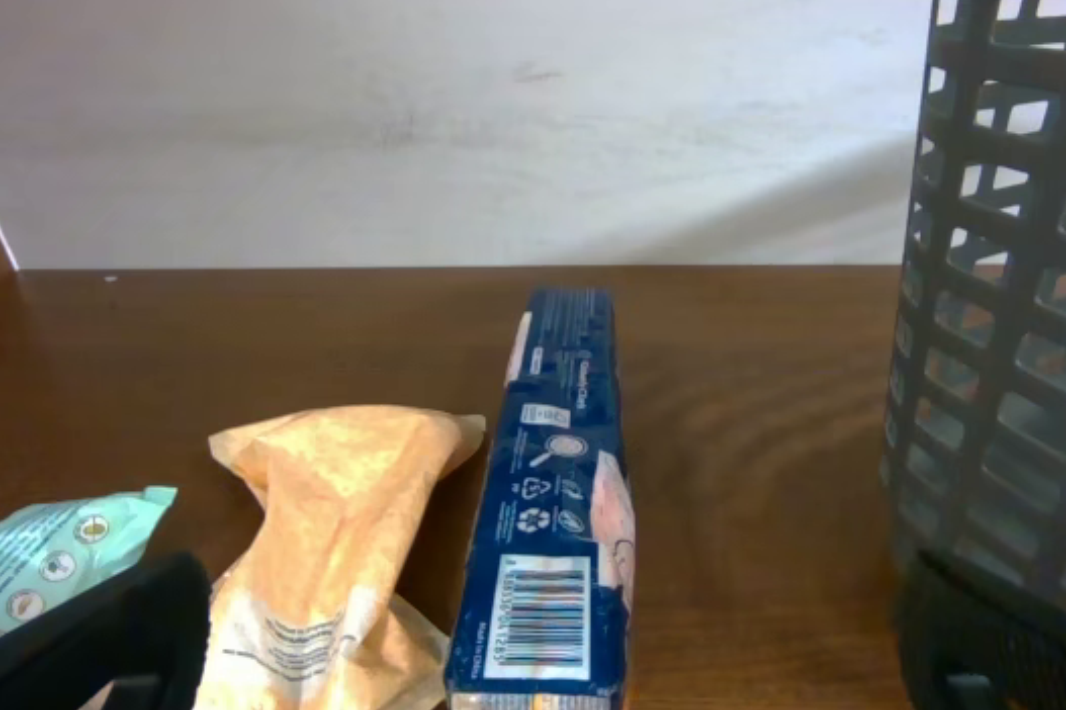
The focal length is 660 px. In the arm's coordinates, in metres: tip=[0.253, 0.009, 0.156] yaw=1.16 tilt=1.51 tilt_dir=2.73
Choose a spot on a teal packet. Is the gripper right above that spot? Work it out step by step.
Teal packet: at (63, 543)
Spot straight below the gripper: below the image
Offset right in the image ≈ -0.222 m
Offset up in the image ≈ 0.137 m
Image right, in the arm's axes = (cos(yaw), sin(yaw)) = (cos(1.16), sin(1.16)) = (0.399, 0.917)
Image up, in the arm's axes = (-sin(yaw), cos(yaw)) = (-0.917, 0.399)
Move = offset right × image right + offset up × image up = -0.222 × (0.399, 0.917) + 0.137 × (-0.917, 0.399) = (-0.214, -0.149) m
New position = tip + move = (0.253, 0.009) + (-0.214, -0.149) = (0.039, -0.140) m
Distance to move = √((-0.214)² + (-0.149)²) = 0.261 m
Lined up (within 0.02 m)? 0.261 ≥ 0.02, so no
